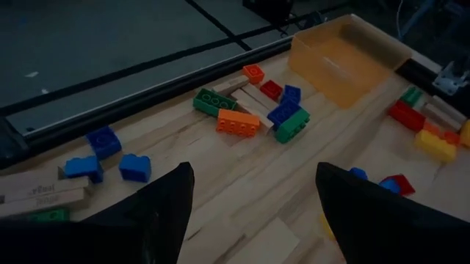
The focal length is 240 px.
[request] Which would survive longer if the image were gradually cropped from the left: the orange brick at (237, 123) or the small blue brick at (134, 165)?
[reply] The orange brick.
[request] If the robot visits the small blue brick at (134, 165) first and then the green brick at (209, 101), which way does it travel between them, right or left?
[reply] Right.
